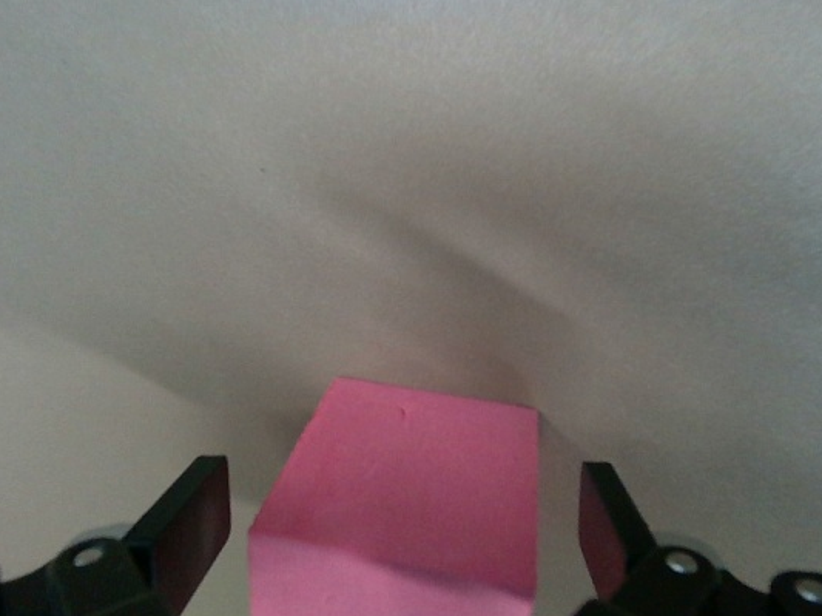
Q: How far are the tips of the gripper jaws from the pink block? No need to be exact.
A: 37 millimeters
